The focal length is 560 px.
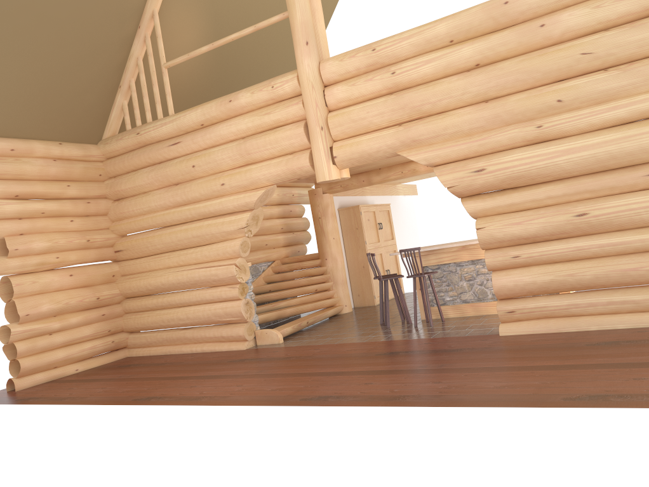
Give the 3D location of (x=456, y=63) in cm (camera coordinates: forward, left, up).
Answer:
(784, -183, 250)

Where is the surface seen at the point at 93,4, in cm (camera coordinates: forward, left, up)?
(988, 406, 420)

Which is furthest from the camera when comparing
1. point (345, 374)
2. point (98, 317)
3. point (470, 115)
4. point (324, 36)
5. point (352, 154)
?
point (98, 317)

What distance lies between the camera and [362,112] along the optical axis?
850cm

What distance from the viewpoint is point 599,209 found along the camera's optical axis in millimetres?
6976

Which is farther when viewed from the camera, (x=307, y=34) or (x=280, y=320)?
(x=280, y=320)

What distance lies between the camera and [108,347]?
11.1m

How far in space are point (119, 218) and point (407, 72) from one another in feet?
21.6

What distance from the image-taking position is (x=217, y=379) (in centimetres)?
783

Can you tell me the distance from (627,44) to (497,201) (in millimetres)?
2398

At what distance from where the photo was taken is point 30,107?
1001 centimetres

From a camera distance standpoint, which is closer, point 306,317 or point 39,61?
point 39,61

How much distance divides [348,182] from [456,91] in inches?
194

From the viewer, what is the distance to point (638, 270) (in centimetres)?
680

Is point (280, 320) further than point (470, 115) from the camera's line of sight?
Yes

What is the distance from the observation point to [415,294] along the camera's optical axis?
948 cm

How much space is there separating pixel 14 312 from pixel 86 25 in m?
5.26

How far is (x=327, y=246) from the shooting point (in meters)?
12.8

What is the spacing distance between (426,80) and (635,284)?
3899mm

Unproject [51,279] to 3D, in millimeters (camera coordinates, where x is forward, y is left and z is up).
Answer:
(10329, 5014, -652)

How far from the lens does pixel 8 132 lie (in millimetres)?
9944

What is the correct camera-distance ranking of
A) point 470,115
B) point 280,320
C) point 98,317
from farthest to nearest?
point 280,320, point 98,317, point 470,115

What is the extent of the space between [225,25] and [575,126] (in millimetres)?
8384
